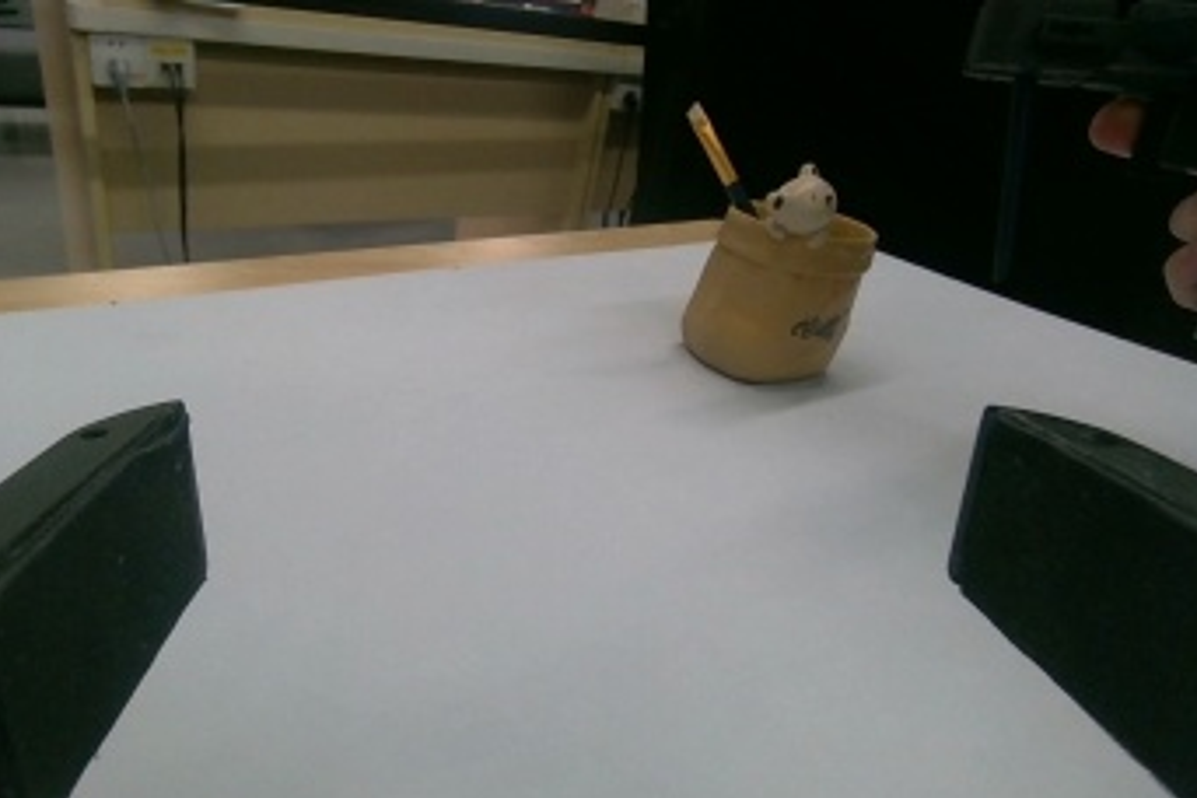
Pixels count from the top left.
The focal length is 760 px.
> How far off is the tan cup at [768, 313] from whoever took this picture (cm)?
36.9 centimetres
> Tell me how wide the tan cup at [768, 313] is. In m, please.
0.075 metres
